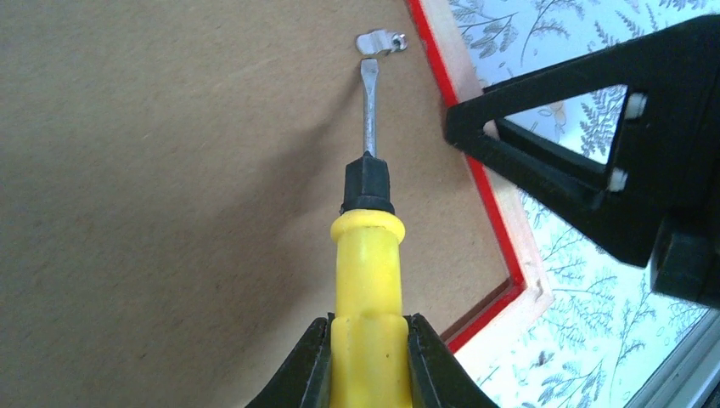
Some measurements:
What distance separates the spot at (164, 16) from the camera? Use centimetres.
The spot at (164, 16) sits 10.5 cm from the camera.
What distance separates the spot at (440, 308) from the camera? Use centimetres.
The spot at (440, 308) sits 14.9 cm from the camera.
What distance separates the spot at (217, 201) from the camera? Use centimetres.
The spot at (217, 201) sits 10.9 cm from the camera.
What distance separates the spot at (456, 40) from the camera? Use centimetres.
The spot at (456, 40) sits 14.8 cm from the camera.
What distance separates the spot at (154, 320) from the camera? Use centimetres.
The spot at (154, 320) sits 10.0 cm from the camera.
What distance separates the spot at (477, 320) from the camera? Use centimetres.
The spot at (477, 320) sits 15.5 cm from the camera.
